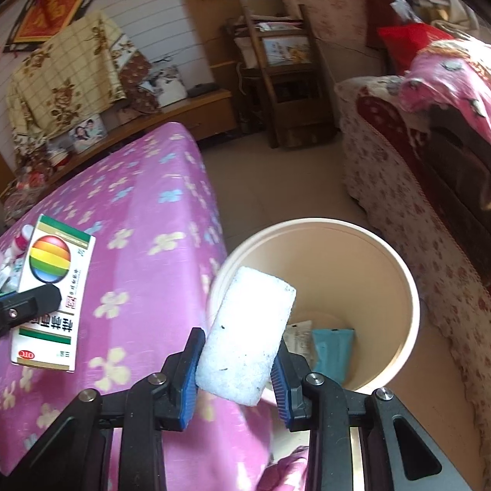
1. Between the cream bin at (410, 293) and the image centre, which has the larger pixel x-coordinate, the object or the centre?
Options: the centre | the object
the object
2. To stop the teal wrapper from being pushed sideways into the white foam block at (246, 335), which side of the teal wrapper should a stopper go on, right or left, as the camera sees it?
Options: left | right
left
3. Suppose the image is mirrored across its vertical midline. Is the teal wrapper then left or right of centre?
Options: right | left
left
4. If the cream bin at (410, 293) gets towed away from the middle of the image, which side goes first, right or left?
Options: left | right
right
